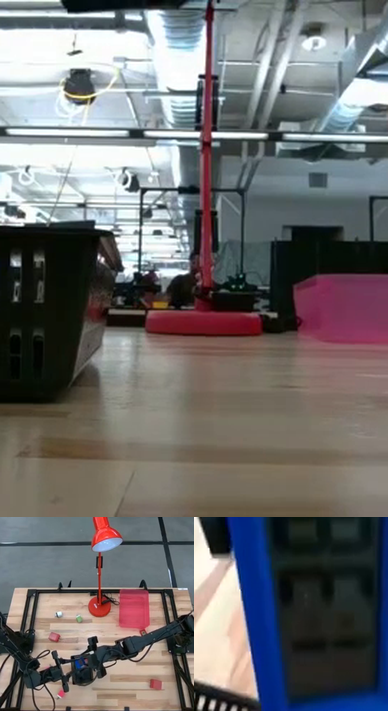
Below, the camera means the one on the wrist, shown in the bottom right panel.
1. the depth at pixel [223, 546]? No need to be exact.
About 8 cm
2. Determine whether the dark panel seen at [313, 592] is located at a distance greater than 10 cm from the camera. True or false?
False
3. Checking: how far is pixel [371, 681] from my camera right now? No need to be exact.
About 9 cm
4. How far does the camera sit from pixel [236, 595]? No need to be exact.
About 38 cm
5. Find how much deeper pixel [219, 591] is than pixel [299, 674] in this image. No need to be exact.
About 28 cm
